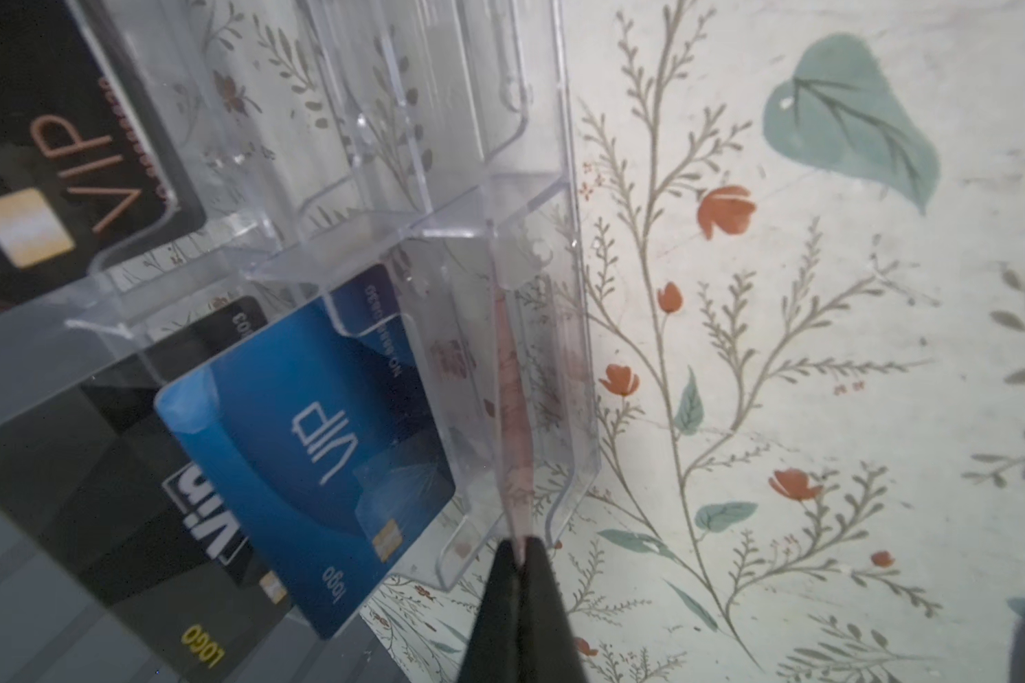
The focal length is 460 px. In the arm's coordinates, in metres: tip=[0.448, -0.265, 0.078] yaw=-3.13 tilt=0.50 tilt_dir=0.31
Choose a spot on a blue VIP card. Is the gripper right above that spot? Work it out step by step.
Blue VIP card: at (304, 424)
Spot straight below the gripper: (608, 374)
Gap right in the picture ≈ -0.054 m
Gap up in the picture ≈ 0.014 m, ignoring height (the point only appears below the landing spot because of the viewpoint)
Picture right, in the arm's axes = (cos(yaw), sin(yaw)) = (cos(-3.13), sin(-3.13)) = (-1.000, -0.012)
Picture up, in the arm's axes = (-sin(yaw), cos(yaw)) = (0.012, -1.000)
Move = gap right × picture right + gap up × picture up = -0.054 × (-1.000, -0.012) + 0.014 × (0.012, -1.000) = (0.054, -0.013) m
New position = tip + move = (0.448, -0.265) + (0.054, -0.013) = (0.502, -0.278) m
Length of the move = √(0.054² + (-0.013)²) = 0.056 m
Lined up (within 0.02 m)? 0.056 ≥ 0.02, so no
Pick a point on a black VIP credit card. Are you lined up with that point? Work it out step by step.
Black VIP credit card: at (84, 467)
Spot straight below the gripper: (608, 374)
Gap right in the picture ≈ -0.072 m
Gap up in the picture ≈ 0.025 m, ignoring height (the point only appears below the landing spot because of the viewpoint)
Picture right, in the arm's axes = (cos(yaw), sin(yaw)) = (cos(-3.13), sin(-3.13)) = (-1.000, -0.012)
Picture up, in the arm's axes = (-sin(yaw), cos(yaw)) = (0.012, -1.000)
Move = gap right × picture right + gap up × picture up = -0.072 × (-1.000, -0.012) + 0.025 × (0.012, -1.000) = (0.072, -0.024) m
New position = tip + move = (0.448, -0.265) + (0.072, -0.024) = (0.520, -0.289) m
Length of the move = √(0.072² + (-0.024)²) = 0.076 m
Lined up (within 0.02 m)? 0.076 ≥ 0.02, so no
